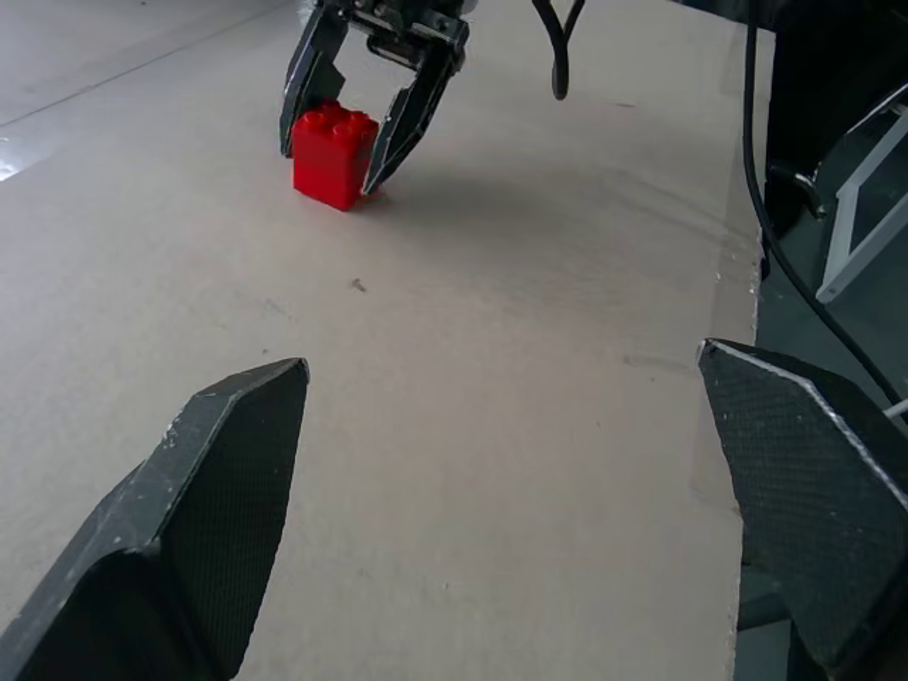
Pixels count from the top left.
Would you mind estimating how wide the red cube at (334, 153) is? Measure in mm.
36 mm.
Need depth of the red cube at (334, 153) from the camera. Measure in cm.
26.3 cm.
